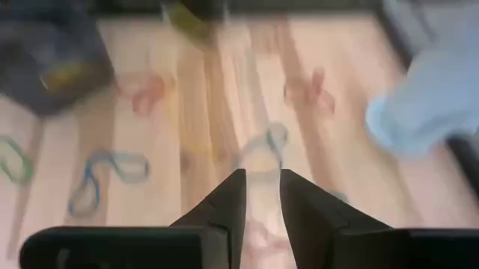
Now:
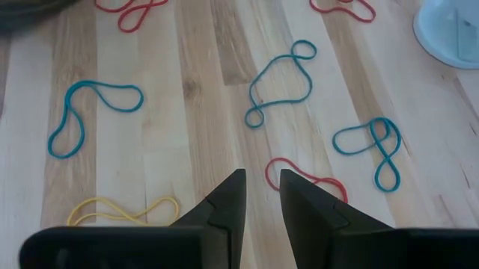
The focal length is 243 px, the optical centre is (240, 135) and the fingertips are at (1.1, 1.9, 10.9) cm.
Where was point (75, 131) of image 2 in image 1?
[92, 192]
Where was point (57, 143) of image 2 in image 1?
[75, 201]
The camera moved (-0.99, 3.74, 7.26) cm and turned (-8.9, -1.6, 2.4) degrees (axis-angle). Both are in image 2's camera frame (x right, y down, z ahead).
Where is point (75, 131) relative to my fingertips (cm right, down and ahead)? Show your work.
Same point in image 1: (92, 192)
Lens distortion: small
With the camera's turn undone = (92, 192) rotated by (8.9, 1.6, -2.4) degrees = (106, 158)
Disparity in x = 106 - 75 = 31 px
Pixels from centre = 106 - 240 = -134 px
Depth = (focal length * move right - pixels from centre * move ahead) / disparity = (243 * (-0.99) - (-134) * 7.26) / 31 = (-240.57 - (-972.84)) / 31 = 732.27 / 31 = 23.6 cm
Right of the camera ≈ -16.2 cm
Down from the camera ≈ -0.5 cm
Offset = (right, down, depth) - fingertips = (-16.2, -0.5, 23.6) - (1.1, 1.9, 10.9) = (-17.3, -2.4, 12.7) cm
Between the fingers? no
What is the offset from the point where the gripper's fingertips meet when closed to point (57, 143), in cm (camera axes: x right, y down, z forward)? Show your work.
Same point in image 1: (75, 201)
Lens distortion: small
With the camera's turn undone = (75, 201) rotated by (8.9, 1.6, -2.4) degrees = (92, 167)
Disparity in x = 92 - 57 = 35 px
Pixels from centre = 92 - 240 = -148 px
Depth = (focal length * move right - pixels from centre * move ahead) / disparity = (243 * (-0.99) - (-148) * 7.26) / 35 = (-240.57 - (-1074.48)) / 35 = 833.91 / 35 = 23.8 cm
Right of the camera ≈ -18.2 cm
Down from the camera ≈ 0.7 cm
Offset = (right, down, depth) - fingertips = (-18.2, 0.7, 23.8) - (1.1, 1.9, 10.9) = (-19.3, -1.2, 12.9) cm
Between the fingers? no
